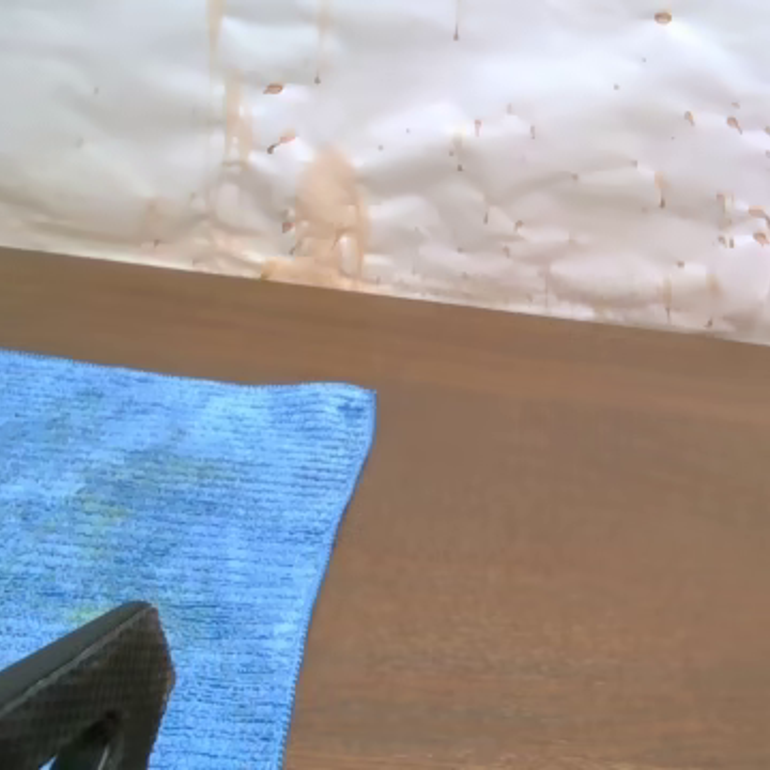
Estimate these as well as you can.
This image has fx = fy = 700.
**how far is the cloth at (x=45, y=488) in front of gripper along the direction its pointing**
Close to 20.1cm.

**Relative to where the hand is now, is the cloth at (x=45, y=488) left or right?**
Should be left.

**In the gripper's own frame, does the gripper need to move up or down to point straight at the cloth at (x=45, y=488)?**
It's down.

